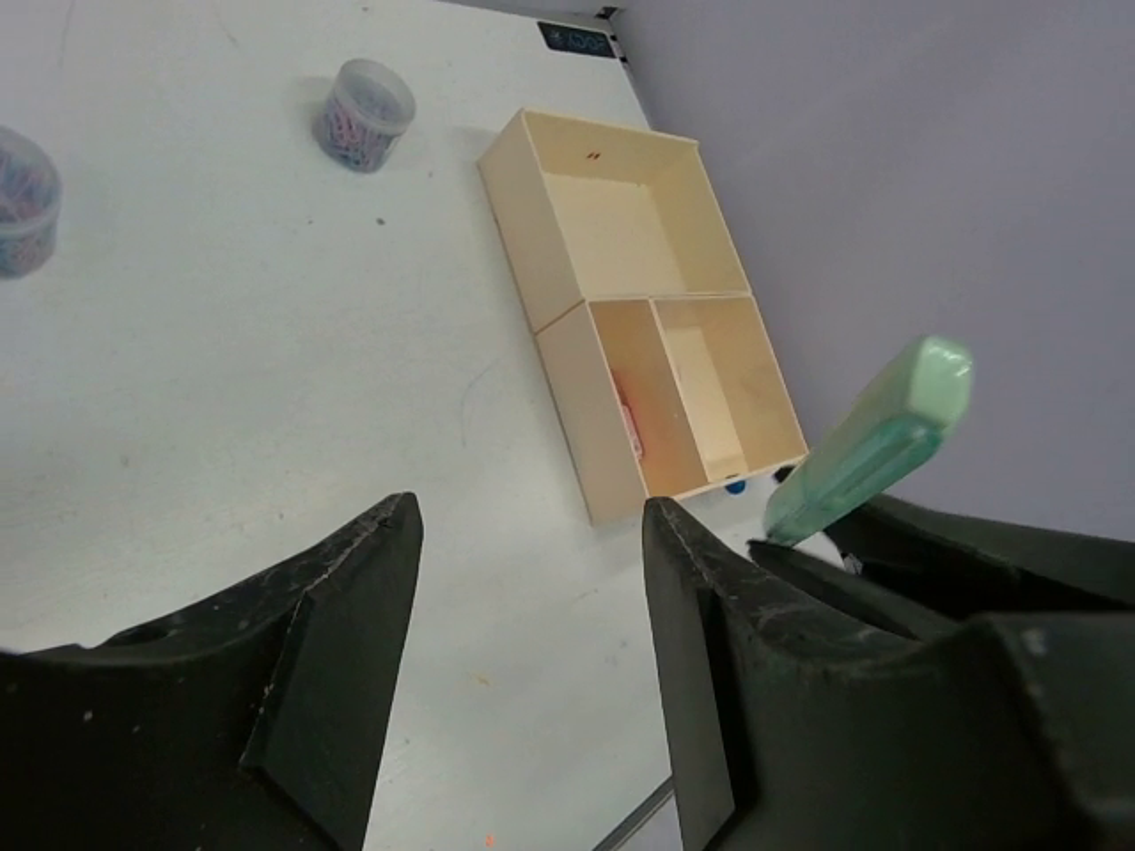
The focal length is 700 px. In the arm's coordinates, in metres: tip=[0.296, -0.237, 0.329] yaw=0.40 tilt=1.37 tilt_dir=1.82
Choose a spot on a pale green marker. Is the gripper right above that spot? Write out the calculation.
Pale green marker: at (915, 399)
Where the gripper would land: (198, 653)
Gap right in the picture: about 0.038 m
Gap up in the picture: about 0.011 m
Picture right, in the arm's axes = (cos(yaw), sin(yaw)) = (cos(0.40), sin(0.40)) = (0.921, 0.389)
Picture up, in the arm's axes = (-sin(yaw), cos(yaw)) = (-0.389, 0.921)
Move = gap right * picture right + gap up * picture up = 0.038 * (0.921, 0.389) + 0.011 * (-0.389, 0.921) = (0.031, 0.025) m
New position = tip + move = (0.296, -0.237) + (0.031, 0.025) = (0.327, -0.212) m
Length of the move = sqrt(0.031^2 + 0.025^2) = 0.040 m
Lined up (within 0.02 m)? 0.040 >= 0.02, so no
